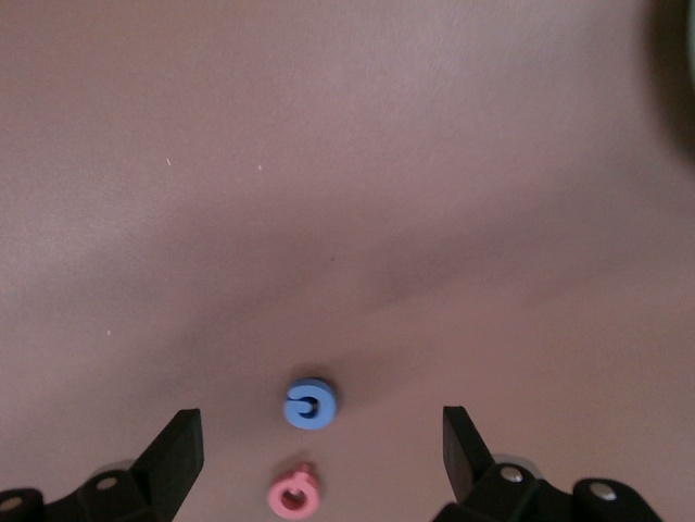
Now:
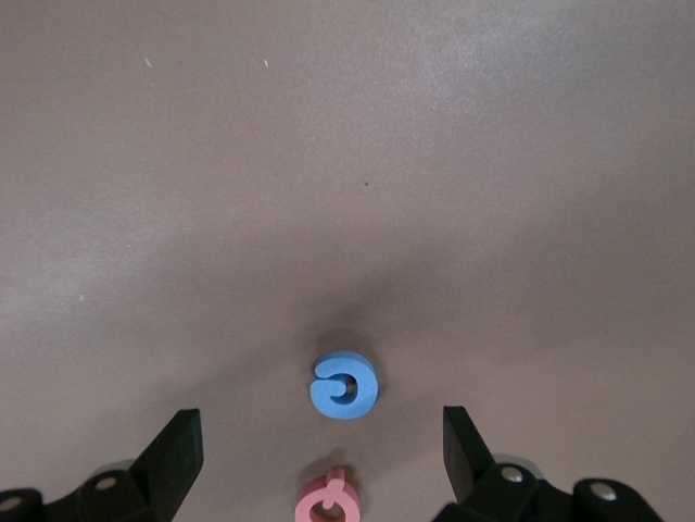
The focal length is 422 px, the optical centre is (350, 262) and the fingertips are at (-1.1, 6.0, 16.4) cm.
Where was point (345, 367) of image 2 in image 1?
[311, 392]
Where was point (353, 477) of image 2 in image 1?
[315, 471]
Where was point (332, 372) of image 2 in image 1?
[301, 395]
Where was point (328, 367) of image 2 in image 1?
[297, 391]
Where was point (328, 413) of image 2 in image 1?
[296, 424]
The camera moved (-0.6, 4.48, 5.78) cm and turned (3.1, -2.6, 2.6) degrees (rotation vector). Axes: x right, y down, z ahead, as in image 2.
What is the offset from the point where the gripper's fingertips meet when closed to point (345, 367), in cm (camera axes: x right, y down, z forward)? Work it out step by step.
In image 1: (311, 392)
Lens distortion: small
With the camera's turn undone = (311, 392) rotated by (-3.1, 2.6, -2.6) degrees = (336, 418)
Shift in y = 418 - 367 = 51 px
Pixels from centre = 418 - 262 = 156 px
Depth = (focal length * move down - pixels from centre * move ahead) / shift = (422 * 4.48 - 156 * 5.78) / 51 = (1890.56 - 901.68) / 51 = 988.88 / 51 = 19.4 cm
Right of the camera = (x - centre x) * depth / focal length = (345 - 350) * 19.4 / 422 = -0.2 cm
Down from the camera = (y - centre y) * depth / focal length = (367 - 262) * 19.4 / 422 = 4.8 cm
Offset = (right, down, depth) - fingertips = (-0.2, 4.8, 19.4) - (-1.1, 6.0, 16.4) = (0.9, -1.2, 3.0) cm
Between the fingers? no
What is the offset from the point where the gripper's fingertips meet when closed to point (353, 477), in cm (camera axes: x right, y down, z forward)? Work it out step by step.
In image 1: (315, 471)
Lens distortion: small
With the camera's turn undone = (315, 471) rotated by (-3.1, 2.6, -2.6) degrees = (344, 501)
Shift in y = 501 - 477 = 24 px
Pixels from centre = 501 - 262 = 239 px
Depth = (focal length * move down - pixels from centre * move ahead) / shift = (422 * 4.48 - 239 * 5.78) / 24 = (1890.56 - 1381.42) / 24 = 509.14 / 24 = 21.2 cm
Right of the camera = (x - centre x) * depth / focal length = (353 - 350) * 21.2 / 422 = 0.2 cm
Down from the camera = (y - centre y) * depth / focal length = (477 - 262) * 21.2 / 422 = 10.8 cm
Offset = (right, down, depth) - fingertips = (0.2, 10.8, 21.2) - (-1.1, 6.0, 16.4) = (1.3, 4.8, 4.8) cm
Between the fingers? no
